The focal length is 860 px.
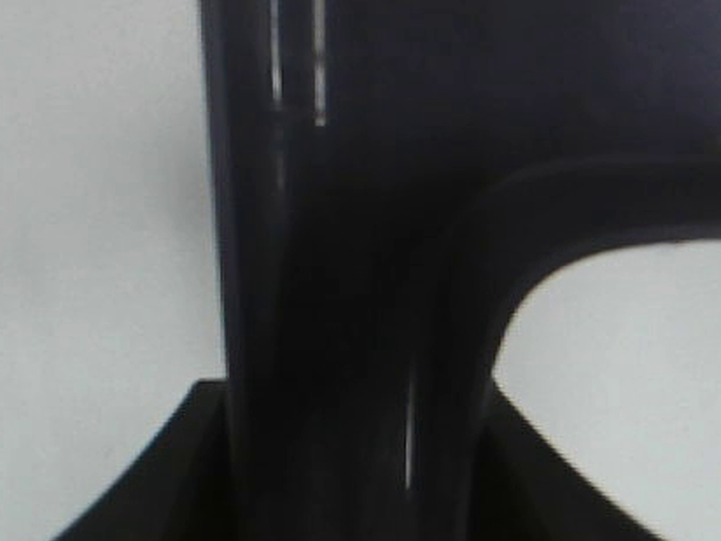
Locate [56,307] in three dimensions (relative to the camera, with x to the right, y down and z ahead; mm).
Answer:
(-67, 8, 192)

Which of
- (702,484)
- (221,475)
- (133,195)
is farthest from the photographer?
(702,484)

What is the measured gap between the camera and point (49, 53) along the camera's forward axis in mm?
173

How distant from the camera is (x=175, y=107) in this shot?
179 mm

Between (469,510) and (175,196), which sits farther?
(175,196)

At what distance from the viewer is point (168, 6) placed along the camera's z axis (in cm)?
17.2

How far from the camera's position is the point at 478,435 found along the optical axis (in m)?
0.10

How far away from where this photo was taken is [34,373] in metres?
0.20

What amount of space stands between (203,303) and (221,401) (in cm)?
8.7

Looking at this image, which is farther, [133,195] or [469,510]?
[133,195]

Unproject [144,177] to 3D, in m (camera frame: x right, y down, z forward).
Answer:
(-0.046, -0.020, 0.183)

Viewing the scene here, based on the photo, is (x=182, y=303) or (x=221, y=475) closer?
(x=221, y=475)

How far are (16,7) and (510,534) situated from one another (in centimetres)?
14.0

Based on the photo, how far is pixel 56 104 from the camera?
177mm

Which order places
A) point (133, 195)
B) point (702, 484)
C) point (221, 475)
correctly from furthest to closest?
point (702, 484) → point (133, 195) → point (221, 475)

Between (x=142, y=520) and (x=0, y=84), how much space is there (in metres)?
0.12

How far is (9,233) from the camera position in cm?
18.5

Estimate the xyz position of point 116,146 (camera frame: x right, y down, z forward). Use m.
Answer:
(-0.052, -0.026, 0.181)

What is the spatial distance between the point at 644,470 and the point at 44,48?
169mm

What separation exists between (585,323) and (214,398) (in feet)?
0.38

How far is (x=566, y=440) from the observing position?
0.21 m

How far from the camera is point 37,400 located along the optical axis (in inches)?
7.83
